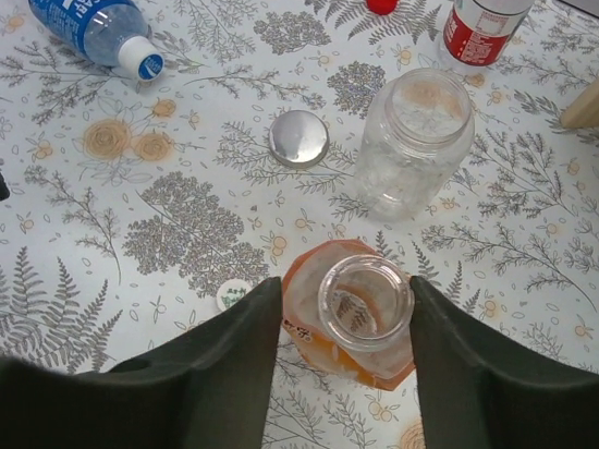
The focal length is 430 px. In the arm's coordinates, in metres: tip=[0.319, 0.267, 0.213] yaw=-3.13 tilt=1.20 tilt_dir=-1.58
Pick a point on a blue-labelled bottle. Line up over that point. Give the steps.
Blue-labelled bottle: at (76, 1)
Spot straight below the gripper: (344, 287)
Offset right in the image ~ -0.210 m
Offset up in the image ~ 0.252 m
Image right, in the arm's axes = (cos(yaw), sin(yaw)) = (cos(-3.13), sin(-3.13)) = (-1.000, -0.012)
Image up, in the arm's axes = (-sin(yaw), cos(yaw)) = (0.012, -1.000)
Move = offset right * image right + offset up * image up = -0.210 * (-1.000, -0.012) + 0.252 * (0.012, -1.000) = (0.213, -0.249) m
Goal = tip + move = (0.319, 0.267) + (0.213, -0.249) = (0.532, 0.018) m
Distance to move = sqrt(0.213**2 + (-0.249)**2) = 0.328 m
Lined up before moving (within 0.02 m)? 0.328 >= 0.02, so no
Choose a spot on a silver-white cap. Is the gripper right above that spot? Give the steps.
Silver-white cap: at (298, 135)
Spot straight below the gripper: (344, 287)
Offset right in the image ~ -0.032 m
Offset up in the image ~ 0.170 m
Image right, in the arm's axes = (cos(yaw), sin(yaw)) = (cos(-3.13), sin(-3.13)) = (-1.000, -0.012)
Image up, in the arm's axes = (-sin(yaw), cos(yaw)) = (0.012, -1.000)
Move = offset right * image right + offset up * image up = -0.032 * (-1.000, -0.012) + 0.170 * (0.012, -1.000) = (0.034, -0.170) m
Goal = tip + move = (0.319, 0.267) + (0.034, -0.170) = (0.353, 0.097) m
Distance to move = sqrt(0.034**2 + (-0.170)**2) = 0.173 m
Lined up (within 0.02 m)? 0.173 >= 0.02, so no
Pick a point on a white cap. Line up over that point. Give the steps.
White cap: at (142, 59)
Spot straight below the gripper: (344, 287)
Offset right in the image ~ -0.161 m
Offset up in the image ~ 0.216 m
Image right, in the arm's axes = (cos(yaw), sin(yaw)) = (cos(-3.13), sin(-3.13)) = (-1.000, -0.012)
Image up, in the arm's axes = (-sin(yaw), cos(yaw)) = (0.012, -1.000)
Move = offset right * image right + offset up * image up = -0.161 * (-1.000, -0.012) + 0.216 * (0.012, -1.000) = (0.164, -0.214) m
Goal = tip + move = (0.319, 0.267) + (0.164, -0.214) = (0.483, 0.053) m
Distance to move = sqrt(0.164**2 + (-0.214)**2) = 0.270 m
Lined up before moving (within 0.02 m)? 0.270 >= 0.02, so no
